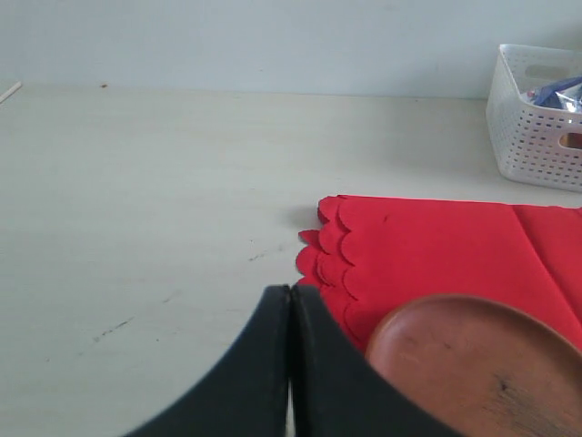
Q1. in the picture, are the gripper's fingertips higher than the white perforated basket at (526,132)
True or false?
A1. False.

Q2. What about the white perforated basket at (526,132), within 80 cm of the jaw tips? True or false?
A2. True

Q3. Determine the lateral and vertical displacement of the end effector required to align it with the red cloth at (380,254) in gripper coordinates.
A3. To line the gripper up with the red cloth at (380,254) in its own frame, it should move 7.3 cm right and 10.1 cm down.

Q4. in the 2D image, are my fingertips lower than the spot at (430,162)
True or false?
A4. True.

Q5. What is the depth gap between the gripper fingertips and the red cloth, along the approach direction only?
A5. The remaining forward travel before the fingers are even with the red cloth is 22.8 cm.

